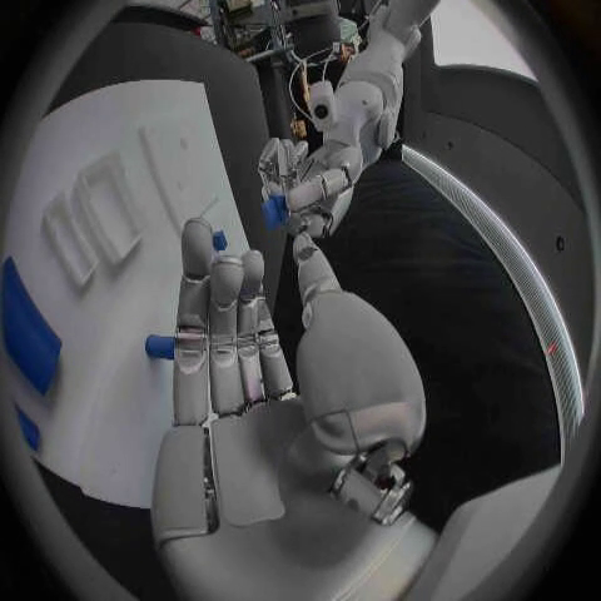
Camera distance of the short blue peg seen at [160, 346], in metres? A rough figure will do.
Around 0.12m.
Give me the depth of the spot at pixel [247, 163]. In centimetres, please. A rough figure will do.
Around 36cm.
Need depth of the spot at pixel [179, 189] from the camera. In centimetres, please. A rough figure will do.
Around 16cm.
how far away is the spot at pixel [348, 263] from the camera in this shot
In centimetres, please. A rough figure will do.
Around 111cm.
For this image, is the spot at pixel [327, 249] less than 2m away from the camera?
Yes.
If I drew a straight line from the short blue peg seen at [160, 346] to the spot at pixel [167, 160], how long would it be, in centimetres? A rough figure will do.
Around 16cm.
